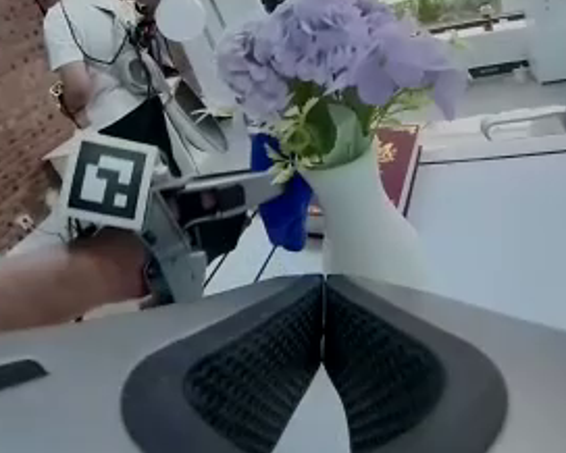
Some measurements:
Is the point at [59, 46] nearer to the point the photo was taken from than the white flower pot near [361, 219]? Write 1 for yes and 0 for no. 0
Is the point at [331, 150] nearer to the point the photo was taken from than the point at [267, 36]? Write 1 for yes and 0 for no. 0
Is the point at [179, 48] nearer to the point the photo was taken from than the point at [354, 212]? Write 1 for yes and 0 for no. 0
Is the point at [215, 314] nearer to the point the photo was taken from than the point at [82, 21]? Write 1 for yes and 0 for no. 1
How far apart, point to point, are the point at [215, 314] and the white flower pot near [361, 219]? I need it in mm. 149 millimeters
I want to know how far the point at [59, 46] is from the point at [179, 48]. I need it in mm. 2197 millimeters
